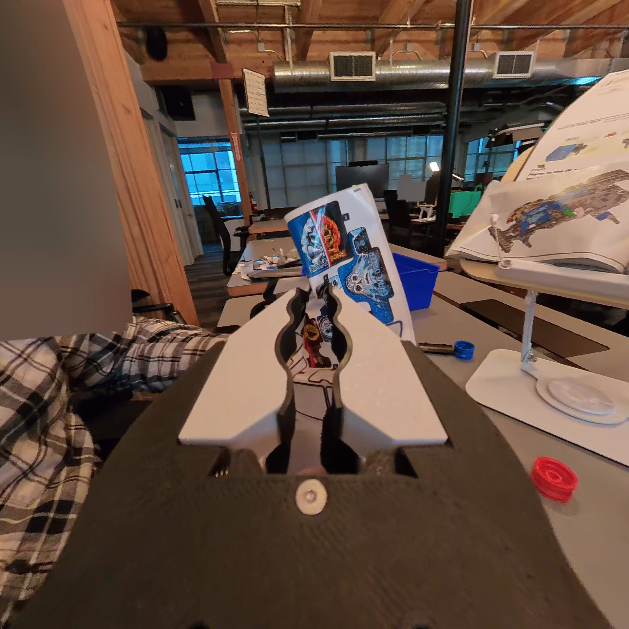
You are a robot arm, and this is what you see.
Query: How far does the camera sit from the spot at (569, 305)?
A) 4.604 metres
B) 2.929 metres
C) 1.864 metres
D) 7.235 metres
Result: C
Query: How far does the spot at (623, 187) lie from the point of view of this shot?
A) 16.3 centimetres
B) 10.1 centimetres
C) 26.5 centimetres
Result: C
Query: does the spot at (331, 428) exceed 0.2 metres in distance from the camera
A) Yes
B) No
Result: A
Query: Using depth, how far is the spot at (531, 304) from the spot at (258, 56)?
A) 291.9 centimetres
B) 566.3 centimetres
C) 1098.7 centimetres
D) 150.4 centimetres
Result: B
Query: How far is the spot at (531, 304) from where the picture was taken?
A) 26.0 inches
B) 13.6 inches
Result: B
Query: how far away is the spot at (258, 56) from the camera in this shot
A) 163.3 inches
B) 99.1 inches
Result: A
